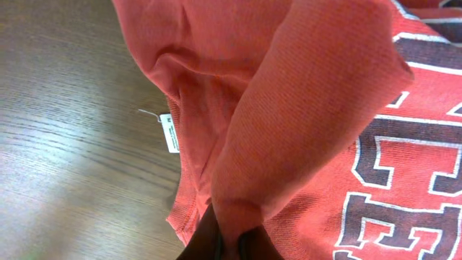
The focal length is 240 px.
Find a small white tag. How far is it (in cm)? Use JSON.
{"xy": [166, 118], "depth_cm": 17.3}
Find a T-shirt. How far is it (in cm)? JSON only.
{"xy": [318, 122], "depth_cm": 7.2}
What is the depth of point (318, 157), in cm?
7.8
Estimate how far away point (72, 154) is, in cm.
20.7
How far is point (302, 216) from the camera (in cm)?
16.4
